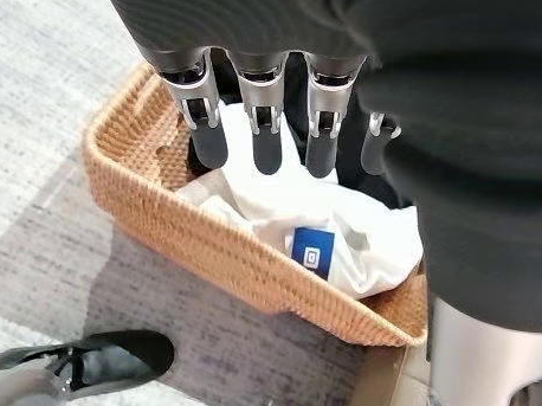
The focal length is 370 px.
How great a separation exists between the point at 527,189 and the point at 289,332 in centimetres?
52.7

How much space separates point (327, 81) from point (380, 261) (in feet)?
1.002

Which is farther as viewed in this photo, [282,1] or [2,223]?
[2,223]

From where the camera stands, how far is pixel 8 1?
581 mm

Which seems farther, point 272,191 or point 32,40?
point 32,40

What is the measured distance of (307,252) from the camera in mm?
395

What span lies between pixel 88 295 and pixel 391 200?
15.66 inches

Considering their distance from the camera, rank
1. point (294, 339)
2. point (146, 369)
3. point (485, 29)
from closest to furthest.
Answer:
point (485, 29) → point (146, 369) → point (294, 339)

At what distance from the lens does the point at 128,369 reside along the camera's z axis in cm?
42.4

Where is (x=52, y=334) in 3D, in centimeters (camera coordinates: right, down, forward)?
(-26.1, 15.8, 44.0)

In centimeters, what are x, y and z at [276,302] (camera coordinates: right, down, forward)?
(0.7, 12.2, 43.9)

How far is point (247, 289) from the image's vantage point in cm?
44.8

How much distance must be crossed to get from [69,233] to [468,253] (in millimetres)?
520

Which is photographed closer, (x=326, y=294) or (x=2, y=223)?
(x=326, y=294)

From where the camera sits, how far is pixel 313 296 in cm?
36.5

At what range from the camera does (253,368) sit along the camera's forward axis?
501 mm

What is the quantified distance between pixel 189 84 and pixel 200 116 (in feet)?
0.075

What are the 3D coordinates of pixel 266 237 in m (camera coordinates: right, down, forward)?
(-0.004, 0.038, 0.395)

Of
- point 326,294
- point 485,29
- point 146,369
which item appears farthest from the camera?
point 146,369

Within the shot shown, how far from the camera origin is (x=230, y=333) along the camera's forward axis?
50.8 cm

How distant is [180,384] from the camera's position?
1.521 ft

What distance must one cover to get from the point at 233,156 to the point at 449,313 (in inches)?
12.91

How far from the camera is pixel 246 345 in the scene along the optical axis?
510 millimetres
